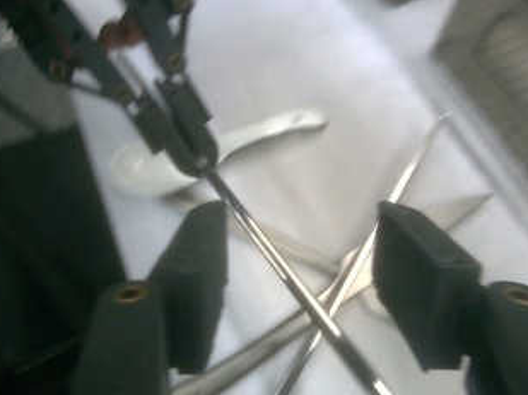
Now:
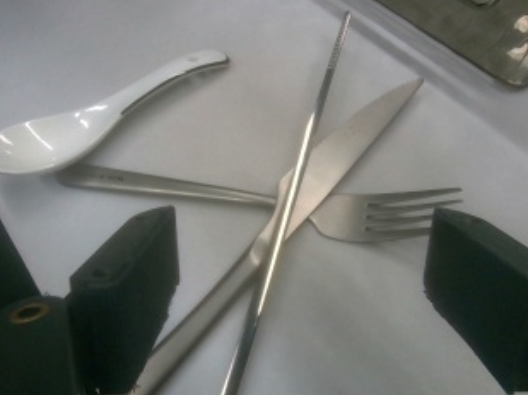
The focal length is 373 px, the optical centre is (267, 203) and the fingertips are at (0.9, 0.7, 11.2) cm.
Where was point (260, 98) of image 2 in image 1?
[344, 169]
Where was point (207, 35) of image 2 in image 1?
[311, 95]
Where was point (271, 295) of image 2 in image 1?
[323, 340]
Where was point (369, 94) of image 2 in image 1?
[440, 192]
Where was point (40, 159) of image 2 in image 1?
[156, 177]
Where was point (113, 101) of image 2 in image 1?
[222, 142]
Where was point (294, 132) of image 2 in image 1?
[366, 211]
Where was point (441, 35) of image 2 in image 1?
[523, 151]
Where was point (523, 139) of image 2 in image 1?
out of view
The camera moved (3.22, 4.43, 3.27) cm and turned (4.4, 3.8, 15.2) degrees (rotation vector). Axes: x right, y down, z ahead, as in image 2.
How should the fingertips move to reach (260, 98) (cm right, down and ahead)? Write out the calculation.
Match in image 1: (344, 169)
Lens distortion: small
Without the rotation = (344, 169) rotated by (-4.4, -3.8, -15.2) degrees = (311, 182)
Disparity in y = 182 - 98 = 84 px
Pixels from centre = 182 - 203 = -21 px
Depth = (focal length * move down - pixels from centre * move ahead) / disparity = (373 * 4.43 - (-21) * 3.27) / 84 = (1652.39 - (-68.67)) / 84 = 1721.06 / 84 = 20.5 cm
Right of the camera = (x - centre x) * depth / focal length = (260 - 267) * 20.5 / 373 = -0.4 cm
Down from the camera = (y - centre y) * depth / focal length = (98 - 203) * 20.5 / 373 = -5.8 cm
From the fingertips = (right, down, depth) - fingertips = (-0.4, -5.8, 20.5) - (0.9, 0.7, 11.2) = (-1.3, -6.5, 9.3) cm
Would closing now pinch that exact spot? no
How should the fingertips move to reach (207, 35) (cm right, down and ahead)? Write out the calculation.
Match in image 1: (311, 95)
Lens distortion: small
Without the rotation = (311, 95) rotated by (-4.4, -3.8, -15.2) degrees = (260, 121)
Disparity in y = 121 - 35 = 86 px
Pixels from centre = 121 - 203 = -82 px
Depth = (focal length * move down - pixels from centre * move ahead) / disparity = (373 * 4.43 - (-82) * 3.27) / 86 = (1652.39 - (-268.14)) / 86 = 1920.53 / 86 = 22.3 cm
Right of the camera = (x - centre x) * depth / focal length = (207 - 267) * 22.3 / 373 = -3.6 cm
Down from the camera = (y - centre y) * depth / focal length = (35 - 203) * 22.3 / 373 = -10.0 cm
From the fingertips = (right, down, depth) - fingertips = (-3.6, -10.0, 22.3) - (0.9, 0.7, 11.2) = (-4.5, -10.7, 11.1) cm
Would closing now pinch that exact spot? no
